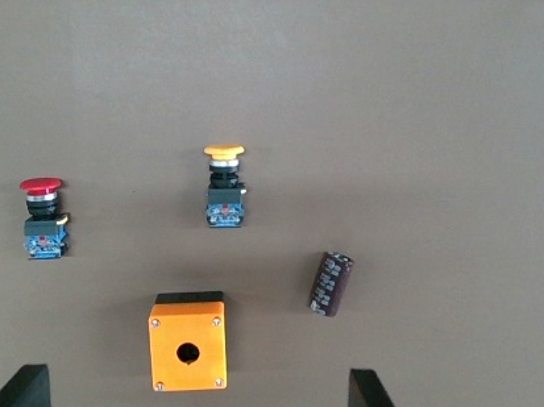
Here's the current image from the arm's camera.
Determine the physical width of the orange box. [millimeters] Format: JSON Answer: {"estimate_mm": 70}
